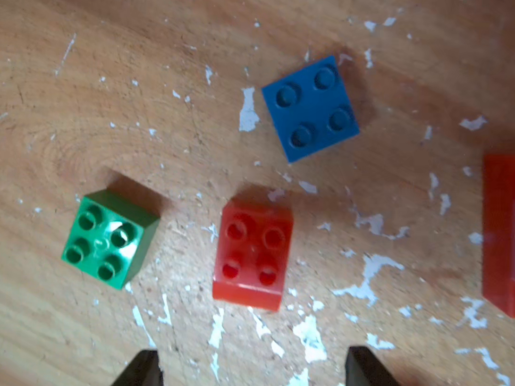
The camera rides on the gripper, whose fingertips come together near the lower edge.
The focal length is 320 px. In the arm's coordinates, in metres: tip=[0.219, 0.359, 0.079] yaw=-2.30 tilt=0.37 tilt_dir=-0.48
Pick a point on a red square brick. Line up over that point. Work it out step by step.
Red square brick: pixel (254, 252)
Where the gripper would land: (266, 293)
Error right in the image ≈ -0.005 m
Error up in the image ≈ 0.018 m
Image right, in the arm's axes = (cos(yaw), sin(yaw)) = (cos(-2.30), sin(-2.30)) = (-0.666, -0.746)
Image up, in the arm's axes = (-sin(yaw), cos(yaw)) = (0.746, -0.666)
Move = error right × image right + error up × image up = -0.005 × (-0.666, -0.746) + 0.018 × (0.746, -0.666) = (0.017, -0.008) m
Target = tip + move = (0.219, 0.359) + (0.017, -0.008) = (0.236, 0.351) m
Distance to move = √(0.017² + (-0.008)²) = 0.019 m
Lined up already (within 0.02 m)? 0.019 < 0.02, so yes
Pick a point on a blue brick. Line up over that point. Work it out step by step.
Blue brick: pixel (311, 108)
Where the gripper would land: (266, 293)
Error right in the image ≈ 0.018 m
Error up in the image ≈ 0.076 m
Image right, in the arm's axes = (cos(yaw), sin(yaw)) = (cos(-2.30), sin(-2.30)) = (-0.666, -0.746)
Image up, in the arm's axes = (-sin(yaw), cos(yaw)) = (0.746, -0.666)
Move = error right × image right + error up × image up = 0.018 × (-0.666, -0.746) + 0.076 × (0.746, -0.666) = (0.045, -0.064) m
Target = tip + move = (0.219, 0.359) + (0.045, -0.064) = (0.264, 0.295) m
Distance to move = √(0.045² + (-0.064)²) = 0.078 m
Lined up already (within 0.02 m)? 0.078 ≥ 0.02, so no
